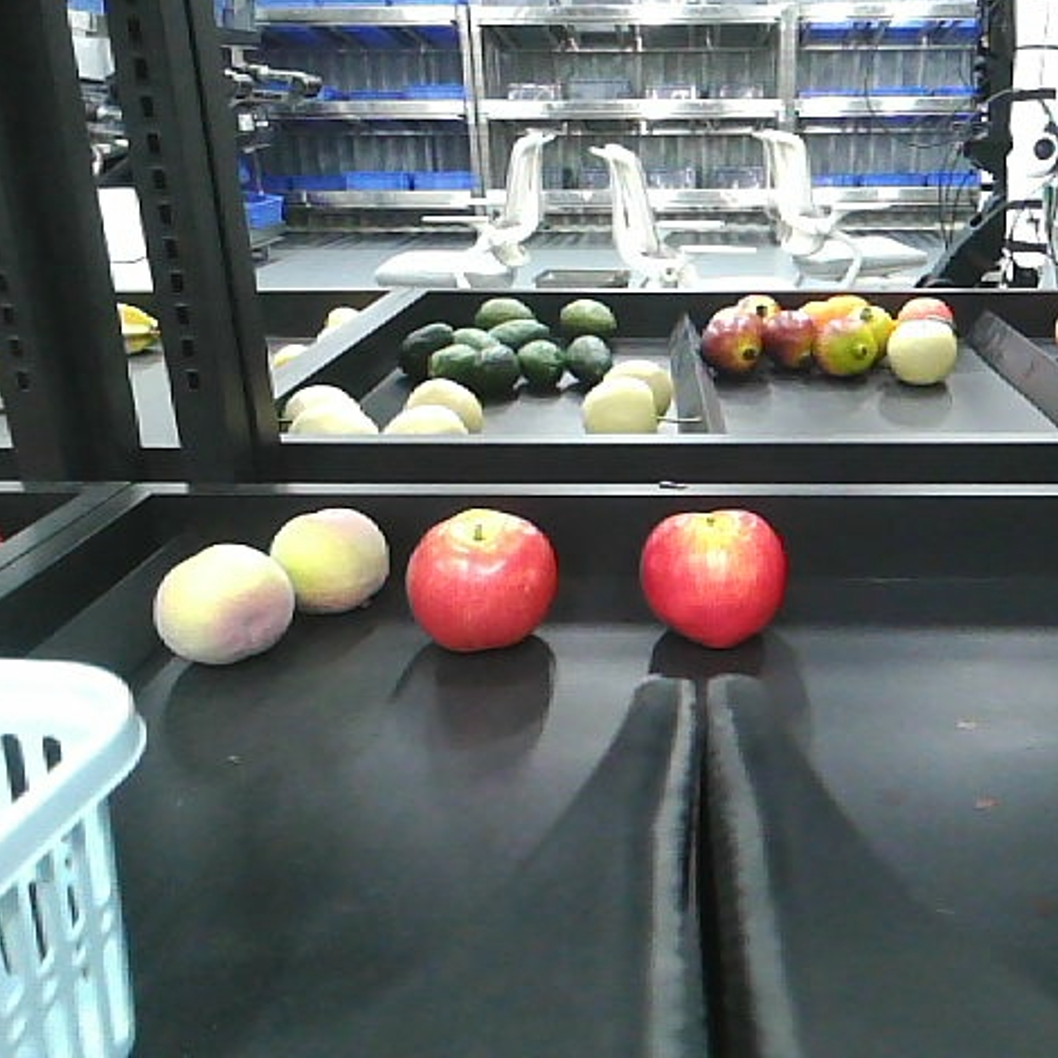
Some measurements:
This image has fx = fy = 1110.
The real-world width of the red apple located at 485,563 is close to 0.10m.
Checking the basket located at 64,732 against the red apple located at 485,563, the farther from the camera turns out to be the red apple.
